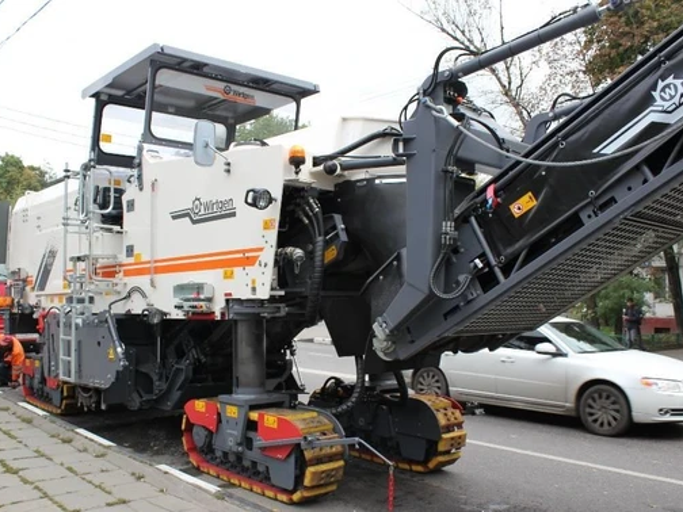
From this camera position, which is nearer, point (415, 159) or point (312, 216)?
point (415, 159)

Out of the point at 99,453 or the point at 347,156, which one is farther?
the point at 99,453

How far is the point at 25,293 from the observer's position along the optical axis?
376 inches

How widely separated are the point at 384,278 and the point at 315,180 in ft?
3.03

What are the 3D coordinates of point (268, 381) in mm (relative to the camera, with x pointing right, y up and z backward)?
(-775, -1338, -7426)

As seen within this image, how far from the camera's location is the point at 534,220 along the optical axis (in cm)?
421

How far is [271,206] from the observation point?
5291 millimetres

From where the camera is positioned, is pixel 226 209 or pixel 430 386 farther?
pixel 430 386

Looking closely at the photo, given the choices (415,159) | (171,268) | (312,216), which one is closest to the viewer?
(415,159)

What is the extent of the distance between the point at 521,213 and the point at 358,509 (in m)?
2.69

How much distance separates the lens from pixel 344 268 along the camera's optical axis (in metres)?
5.75

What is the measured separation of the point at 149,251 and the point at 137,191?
26.1 inches

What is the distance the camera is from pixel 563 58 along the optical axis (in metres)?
19.0

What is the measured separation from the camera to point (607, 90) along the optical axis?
13.0 ft

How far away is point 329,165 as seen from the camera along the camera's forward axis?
17.0 feet

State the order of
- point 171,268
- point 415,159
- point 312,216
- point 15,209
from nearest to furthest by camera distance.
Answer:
point 415,159
point 312,216
point 171,268
point 15,209

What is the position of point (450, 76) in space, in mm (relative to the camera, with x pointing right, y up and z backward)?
(716, 1180, -4605)

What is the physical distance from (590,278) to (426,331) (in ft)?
3.75

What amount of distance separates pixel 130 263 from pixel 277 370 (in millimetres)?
1942

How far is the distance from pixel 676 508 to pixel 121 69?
6625mm

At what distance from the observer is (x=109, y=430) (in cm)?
818

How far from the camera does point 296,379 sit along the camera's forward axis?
8027 mm

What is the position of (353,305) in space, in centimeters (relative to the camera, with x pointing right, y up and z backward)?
(10, -42, -595)
